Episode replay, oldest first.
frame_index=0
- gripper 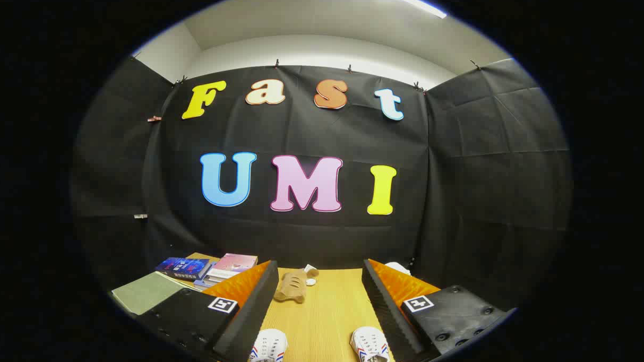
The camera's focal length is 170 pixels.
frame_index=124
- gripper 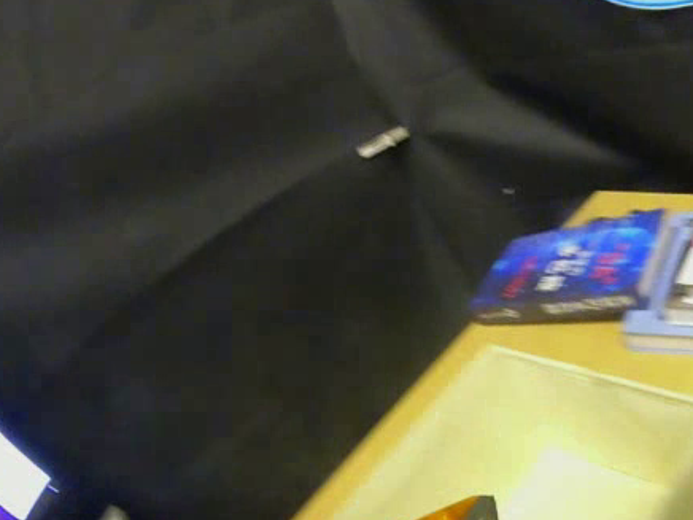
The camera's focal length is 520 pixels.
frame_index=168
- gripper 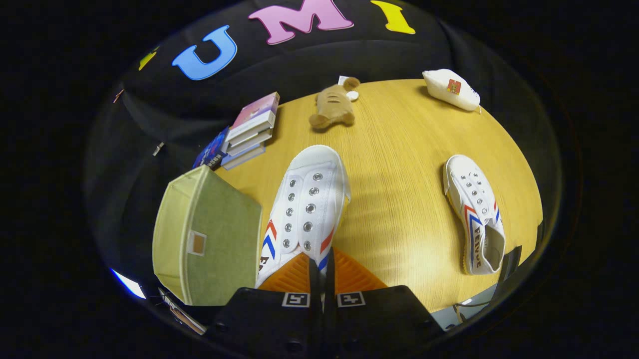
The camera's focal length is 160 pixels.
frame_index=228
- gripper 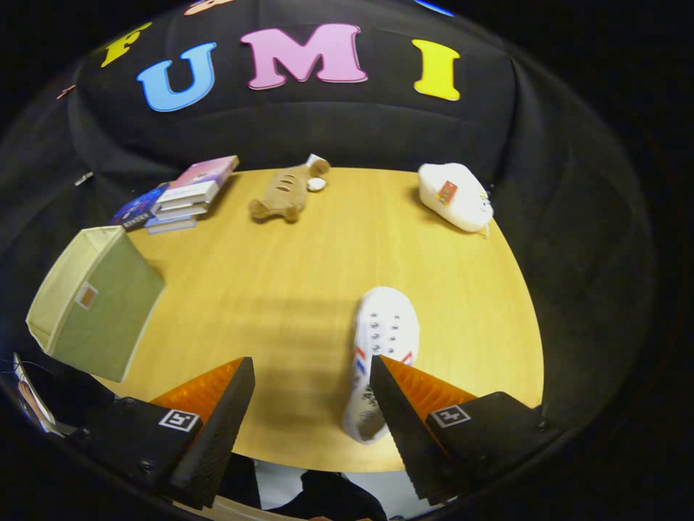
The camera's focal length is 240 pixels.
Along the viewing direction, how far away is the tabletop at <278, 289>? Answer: Looks like 0.373 m.
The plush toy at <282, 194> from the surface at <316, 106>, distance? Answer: Somewhere around 0.395 m.
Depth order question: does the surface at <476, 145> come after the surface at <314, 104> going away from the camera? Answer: yes
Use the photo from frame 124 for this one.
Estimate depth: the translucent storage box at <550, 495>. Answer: Its depth is about 0.405 m.
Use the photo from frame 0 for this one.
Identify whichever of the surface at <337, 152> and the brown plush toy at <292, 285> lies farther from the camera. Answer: That would be the surface at <337, 152>.
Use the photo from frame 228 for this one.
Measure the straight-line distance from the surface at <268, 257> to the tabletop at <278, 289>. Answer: approx 0.090 m
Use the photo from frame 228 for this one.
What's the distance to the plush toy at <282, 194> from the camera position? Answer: It's about 0.483 m away.
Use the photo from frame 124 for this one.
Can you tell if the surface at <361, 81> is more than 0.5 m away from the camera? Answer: yes
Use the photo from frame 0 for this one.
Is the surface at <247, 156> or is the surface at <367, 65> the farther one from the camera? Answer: The surface at <367, 65> sits farther back.
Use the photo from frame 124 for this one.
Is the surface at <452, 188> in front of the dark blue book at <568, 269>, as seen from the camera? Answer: no
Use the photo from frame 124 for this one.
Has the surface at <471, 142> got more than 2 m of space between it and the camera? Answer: no
